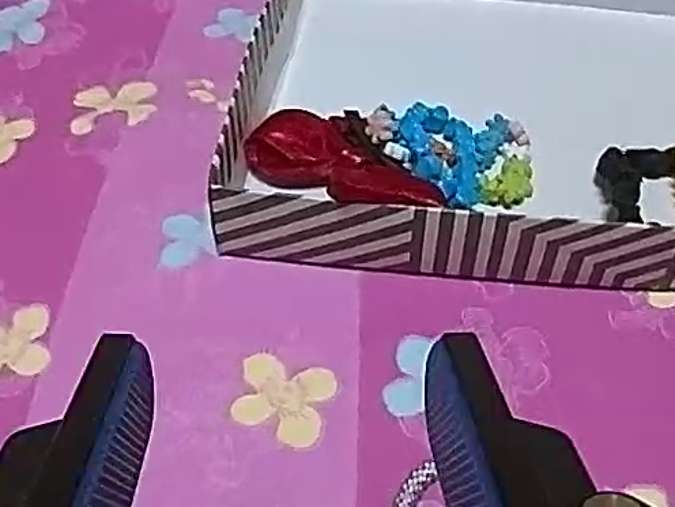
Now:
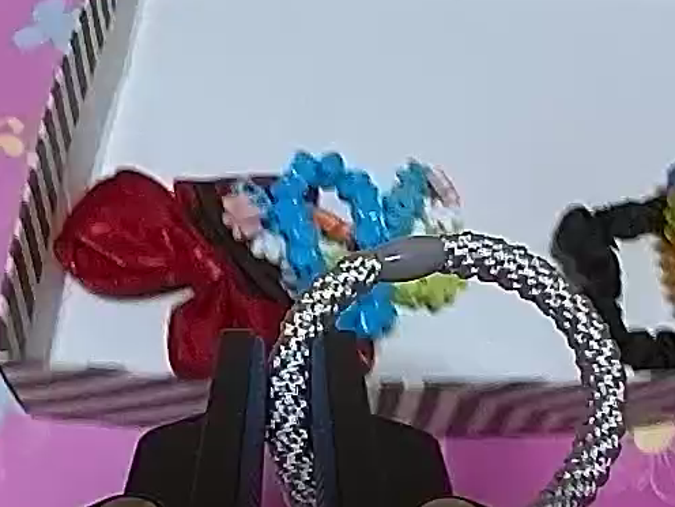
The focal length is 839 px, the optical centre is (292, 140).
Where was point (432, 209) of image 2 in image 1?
[509, 146]
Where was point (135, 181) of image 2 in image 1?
[301, 114]
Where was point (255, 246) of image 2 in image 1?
[386, 147]
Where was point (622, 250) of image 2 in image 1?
[645, 180]
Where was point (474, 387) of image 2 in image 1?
[532, 221]
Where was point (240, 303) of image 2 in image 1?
[375, 179]
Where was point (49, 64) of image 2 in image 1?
[235, 47]
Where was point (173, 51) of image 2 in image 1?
[325, 45]
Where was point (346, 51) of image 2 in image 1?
[452, 52]
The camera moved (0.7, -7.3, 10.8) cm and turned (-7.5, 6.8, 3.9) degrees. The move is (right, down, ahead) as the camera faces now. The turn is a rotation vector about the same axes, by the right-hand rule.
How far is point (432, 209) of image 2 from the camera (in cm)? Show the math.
In image 1: (509, 146)
Lens distortion: small
Without the rotation = (509, 146) rotated by (7.5, -6.8, -3.9) degrees = (403, 25)
Parallax in y = 25 - 209 = -184 px
Pixels from centre = 25 - 140 = -115 px
Depth = (focal length * move down - pixels from centre * move ahead) / parallax = (839 * (-7.3) - (-115) * 10.8) / (-184) = (-6124.7 - (-1242)) / (-184) = -4882.7 / (-184) = 26.5 cm
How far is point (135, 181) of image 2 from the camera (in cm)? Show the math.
In image 1: (301, 114)
Lens distortion: small
Without the rotation = (301, 114) rotated by (7.5, -6.8, -3.9) degrees = (195, 5)
Parallax in y = 5 - 181 = -176 px
Pixels from centre = 5 - 140 = -135 px
Depth = (focal length * move down - pixels from centre * move ahead) / parallax = (839 * (-7.3) - (-135) * 10.8) / (-176) = (-6124.7 - (-1458)) / (-176) = -4666.7 / (-176) = 26.5 cm
